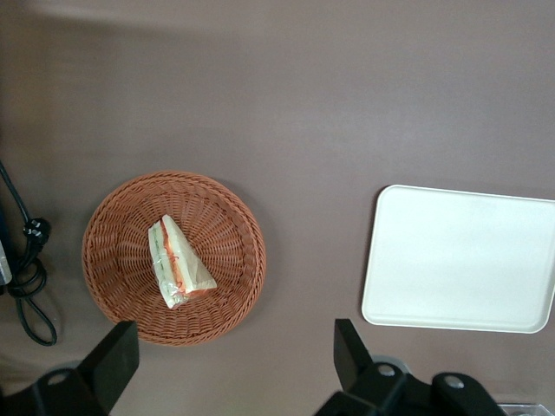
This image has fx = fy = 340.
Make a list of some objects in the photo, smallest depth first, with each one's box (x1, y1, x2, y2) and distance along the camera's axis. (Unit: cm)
- wrapped sandwich: [148, 215, 217, 309]; 48.6 cm
- brown wicker basket: [82, 171, 266, 346]; 57.8 cm
- white rectangular tray: [362, 185, 555, 333]; 62.6 cm

